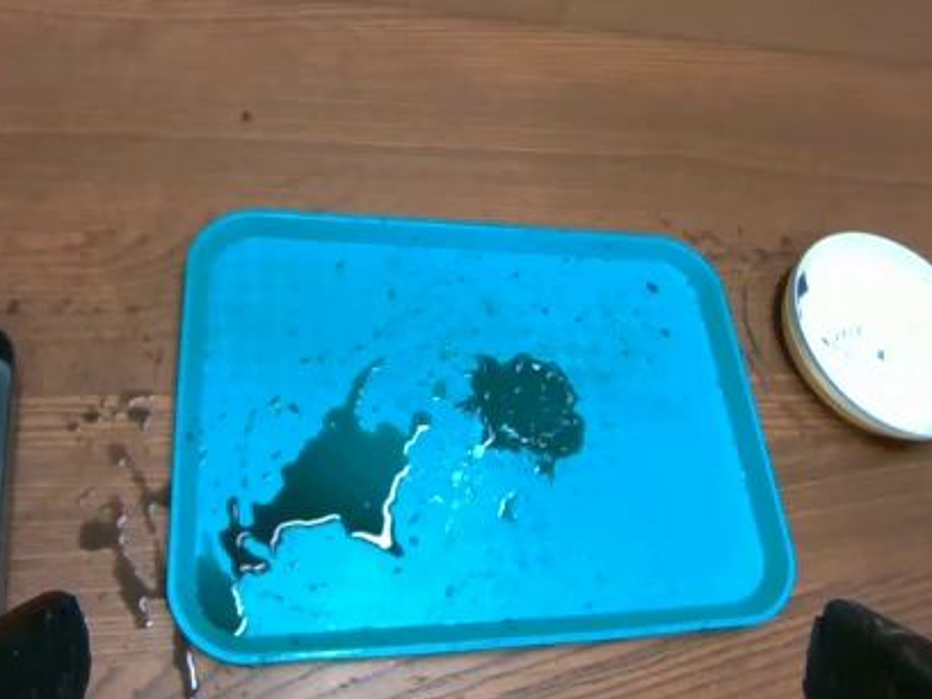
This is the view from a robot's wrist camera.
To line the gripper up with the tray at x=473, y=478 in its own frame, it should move 18 mm right and 211 mm down.
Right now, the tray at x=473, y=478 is 404 mm from the gripper tips.
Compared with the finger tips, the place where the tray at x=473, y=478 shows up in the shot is higher.
